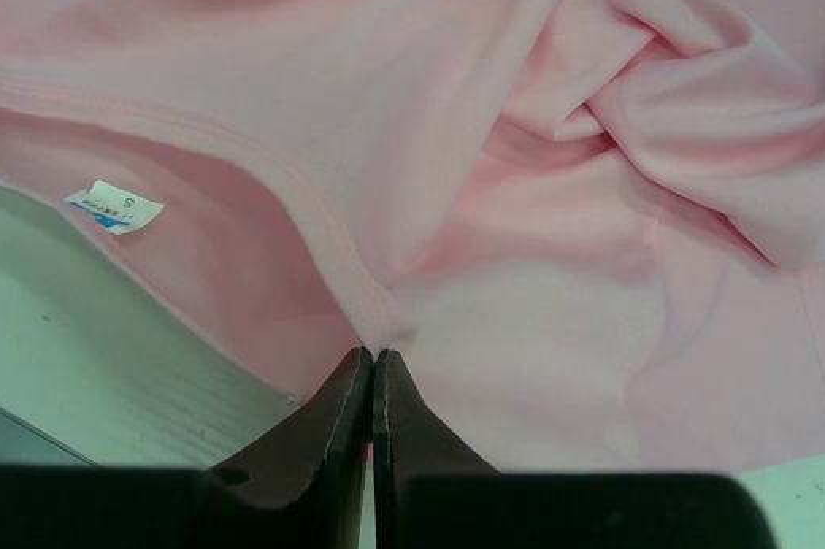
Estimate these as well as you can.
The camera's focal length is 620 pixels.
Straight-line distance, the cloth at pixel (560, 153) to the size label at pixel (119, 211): 17.3 centimeters.
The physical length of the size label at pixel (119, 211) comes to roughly 2.8 centimeters.
